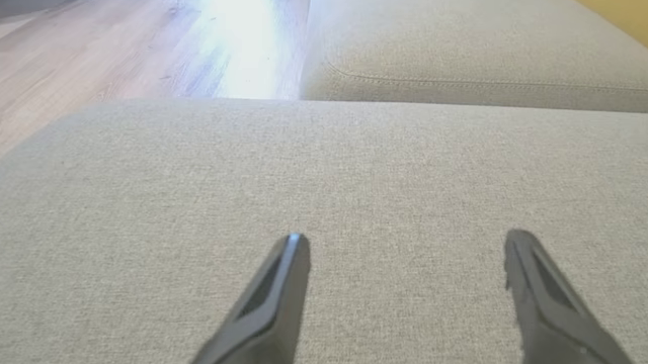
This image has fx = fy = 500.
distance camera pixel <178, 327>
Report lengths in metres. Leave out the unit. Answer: 0.246
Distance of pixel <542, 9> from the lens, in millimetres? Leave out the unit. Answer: 845
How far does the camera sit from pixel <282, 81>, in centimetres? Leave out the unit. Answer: 148.4
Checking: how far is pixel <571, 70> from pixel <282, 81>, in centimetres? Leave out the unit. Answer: 96.3
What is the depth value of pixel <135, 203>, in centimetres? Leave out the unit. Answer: 33.4
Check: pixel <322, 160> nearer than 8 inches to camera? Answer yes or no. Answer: No
